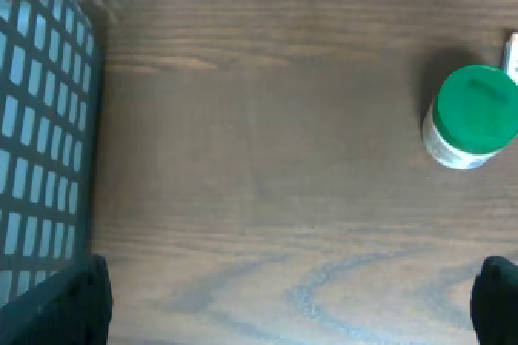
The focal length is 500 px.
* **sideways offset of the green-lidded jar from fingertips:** 14.1 cm right.
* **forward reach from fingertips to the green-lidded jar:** 26.1 cm.
